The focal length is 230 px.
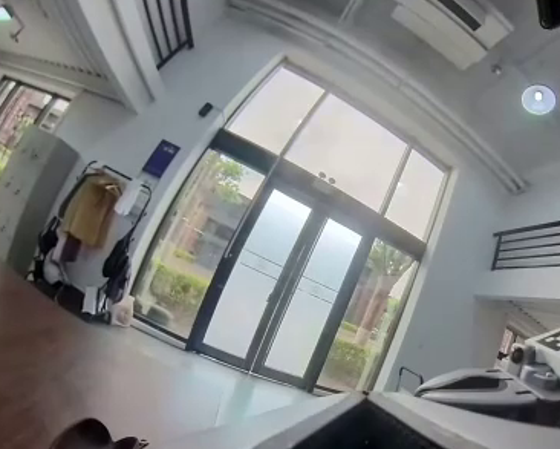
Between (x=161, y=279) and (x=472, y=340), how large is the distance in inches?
183.22

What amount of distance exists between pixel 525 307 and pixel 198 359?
5.51 metres

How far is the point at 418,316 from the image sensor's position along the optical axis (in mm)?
2578

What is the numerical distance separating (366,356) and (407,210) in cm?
235.9

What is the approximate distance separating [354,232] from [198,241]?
2.06 m

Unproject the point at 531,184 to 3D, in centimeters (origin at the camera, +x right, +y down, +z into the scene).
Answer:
(436.4, -106.1, 266.1)

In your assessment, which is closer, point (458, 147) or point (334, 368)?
point (334, 368)

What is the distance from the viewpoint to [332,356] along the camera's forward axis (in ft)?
8.91

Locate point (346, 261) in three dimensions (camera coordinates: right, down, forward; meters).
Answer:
(0.890, 0.489, 3.049)

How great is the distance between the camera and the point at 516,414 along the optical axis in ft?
0.24

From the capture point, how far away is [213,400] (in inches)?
24.67

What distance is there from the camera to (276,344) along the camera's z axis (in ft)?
9.03

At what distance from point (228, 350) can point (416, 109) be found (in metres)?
4.55

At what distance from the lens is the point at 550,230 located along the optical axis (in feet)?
6.42

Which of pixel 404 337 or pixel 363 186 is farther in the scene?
pixel 363 186

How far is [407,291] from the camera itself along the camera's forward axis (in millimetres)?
2909

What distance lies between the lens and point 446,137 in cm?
332.0

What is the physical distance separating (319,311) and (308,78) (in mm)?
3665

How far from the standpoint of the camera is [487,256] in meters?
2.87

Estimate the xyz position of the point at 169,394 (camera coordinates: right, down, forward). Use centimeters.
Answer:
(-36.2, 46.1, 58.0)

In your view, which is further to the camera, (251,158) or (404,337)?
(251,158)
